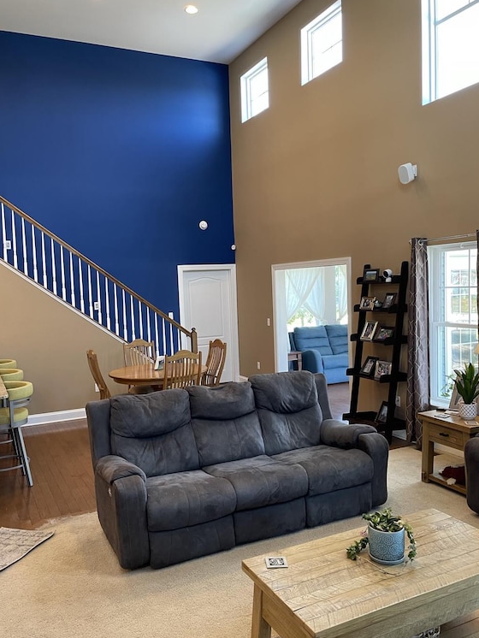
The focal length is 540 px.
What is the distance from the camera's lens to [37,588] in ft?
10.3

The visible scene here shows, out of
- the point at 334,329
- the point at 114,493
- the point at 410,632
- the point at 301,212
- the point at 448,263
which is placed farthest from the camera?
the point at 334,329

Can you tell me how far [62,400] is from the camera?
24.2ft

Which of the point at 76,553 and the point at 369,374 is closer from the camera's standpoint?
the point at 76,553

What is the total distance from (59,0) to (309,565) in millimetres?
7447

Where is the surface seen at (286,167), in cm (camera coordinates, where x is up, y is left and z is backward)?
(220, -69, -783)

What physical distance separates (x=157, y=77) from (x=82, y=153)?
1.83 meters

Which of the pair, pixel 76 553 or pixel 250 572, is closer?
pixel 250 572

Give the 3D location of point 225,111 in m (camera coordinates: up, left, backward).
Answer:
(3.57, 0.24, -9.33)

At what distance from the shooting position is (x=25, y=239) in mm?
7460

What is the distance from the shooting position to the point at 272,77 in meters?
8.02

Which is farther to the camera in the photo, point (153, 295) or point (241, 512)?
point (153, 295)

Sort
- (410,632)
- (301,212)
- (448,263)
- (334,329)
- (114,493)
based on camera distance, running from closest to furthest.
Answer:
(410,632) < (114,493) < (448,263) < (301,212) < (334,329)

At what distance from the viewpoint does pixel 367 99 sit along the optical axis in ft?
20.5

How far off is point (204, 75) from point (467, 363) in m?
6.57

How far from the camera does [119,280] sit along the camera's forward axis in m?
8.57

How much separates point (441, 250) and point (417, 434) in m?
1.89

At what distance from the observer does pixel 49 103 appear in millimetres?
8051

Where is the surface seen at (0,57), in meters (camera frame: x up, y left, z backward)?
(3.74, 3.42, -7.74)

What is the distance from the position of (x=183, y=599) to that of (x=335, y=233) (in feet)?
16.4

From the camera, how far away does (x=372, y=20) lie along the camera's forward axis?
6085mm

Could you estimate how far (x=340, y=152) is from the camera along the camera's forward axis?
6.73 m

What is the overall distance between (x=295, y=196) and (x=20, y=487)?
16.9 feet
